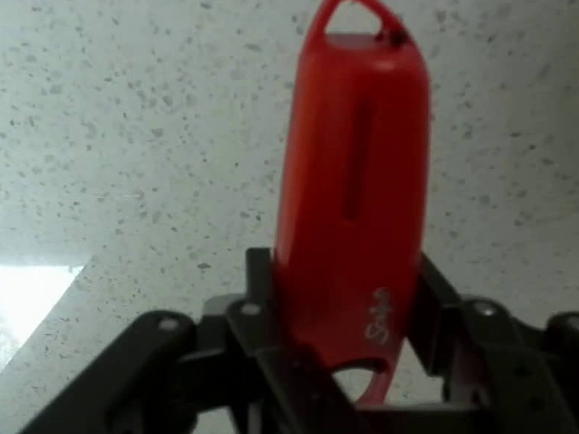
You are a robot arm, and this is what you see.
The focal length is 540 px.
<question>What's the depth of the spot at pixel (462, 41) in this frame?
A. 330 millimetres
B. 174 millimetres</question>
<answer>B.</answer>
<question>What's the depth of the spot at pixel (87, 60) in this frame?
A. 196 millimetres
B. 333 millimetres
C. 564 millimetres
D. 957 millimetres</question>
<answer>A.</answer>
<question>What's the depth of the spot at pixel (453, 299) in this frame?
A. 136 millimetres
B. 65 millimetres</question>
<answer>A.</answer>
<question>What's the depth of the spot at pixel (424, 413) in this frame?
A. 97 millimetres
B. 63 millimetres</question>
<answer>A.</answer>
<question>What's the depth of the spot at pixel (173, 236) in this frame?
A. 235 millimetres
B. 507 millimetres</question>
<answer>A.</answer>
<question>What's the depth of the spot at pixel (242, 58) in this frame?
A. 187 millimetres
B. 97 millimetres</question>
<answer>A.</answer>
